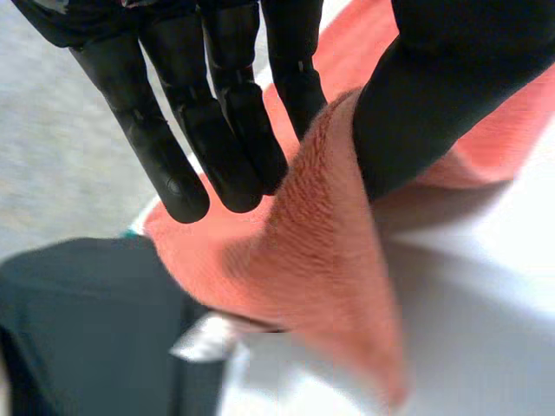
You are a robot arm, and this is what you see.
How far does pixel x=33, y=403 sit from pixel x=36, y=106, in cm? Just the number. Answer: 50.5
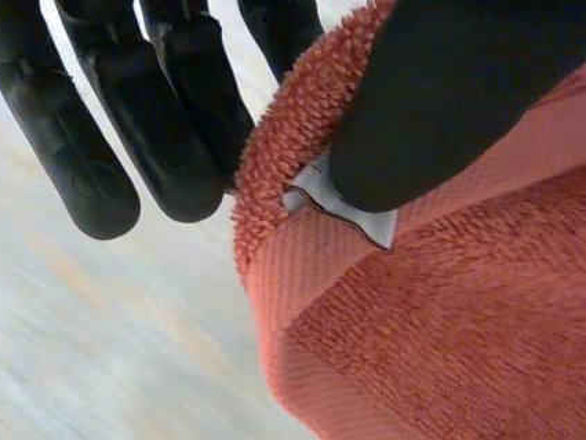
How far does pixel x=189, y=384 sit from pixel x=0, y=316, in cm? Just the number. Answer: 21.2
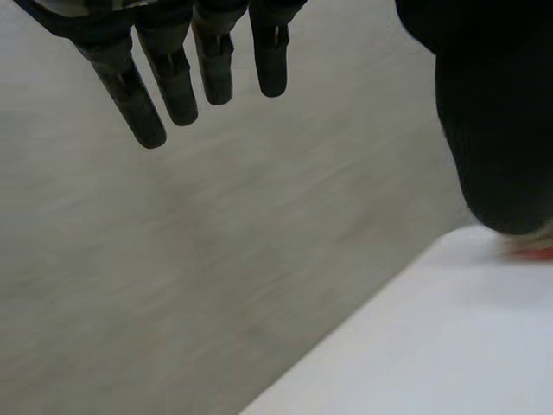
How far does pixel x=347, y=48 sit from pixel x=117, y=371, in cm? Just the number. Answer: 91.7
